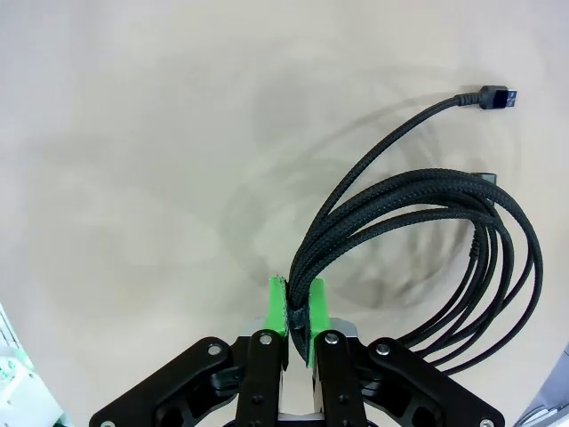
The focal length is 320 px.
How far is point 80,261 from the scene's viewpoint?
0.186m

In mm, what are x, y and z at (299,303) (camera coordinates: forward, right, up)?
(137, 6, -36)

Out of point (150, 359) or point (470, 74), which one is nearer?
point (470, 74)

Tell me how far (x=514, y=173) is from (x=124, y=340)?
0.299 metres

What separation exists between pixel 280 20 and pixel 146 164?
104mm

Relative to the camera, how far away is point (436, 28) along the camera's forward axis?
0.470ft

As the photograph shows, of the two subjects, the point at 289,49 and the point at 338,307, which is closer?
the point at 289,49

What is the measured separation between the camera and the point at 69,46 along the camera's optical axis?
0.137 metres

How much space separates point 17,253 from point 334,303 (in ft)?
0.768

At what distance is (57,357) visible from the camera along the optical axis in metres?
0.220

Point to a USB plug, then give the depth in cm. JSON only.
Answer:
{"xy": [493, 97], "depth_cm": 14.9}

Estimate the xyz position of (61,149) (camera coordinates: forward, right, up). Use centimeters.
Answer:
(15.9, -13.4, 4.2)

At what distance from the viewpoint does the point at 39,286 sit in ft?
0.632

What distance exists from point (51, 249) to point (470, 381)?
0.371 metres

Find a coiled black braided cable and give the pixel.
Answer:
(418, 231)

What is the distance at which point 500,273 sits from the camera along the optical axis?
20.2cm

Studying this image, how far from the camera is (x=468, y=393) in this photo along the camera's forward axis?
74mm

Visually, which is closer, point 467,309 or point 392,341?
point 392,341

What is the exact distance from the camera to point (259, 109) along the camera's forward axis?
0.158m
